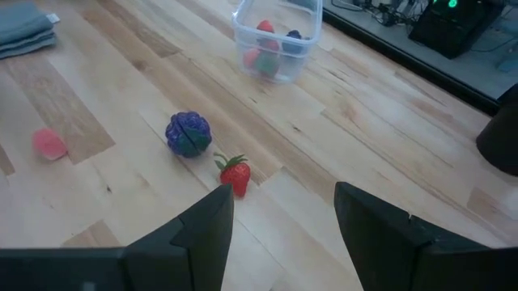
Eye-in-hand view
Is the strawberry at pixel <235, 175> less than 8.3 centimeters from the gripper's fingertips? no
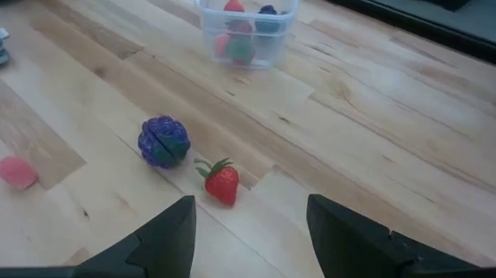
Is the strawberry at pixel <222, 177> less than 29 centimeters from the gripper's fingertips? yes
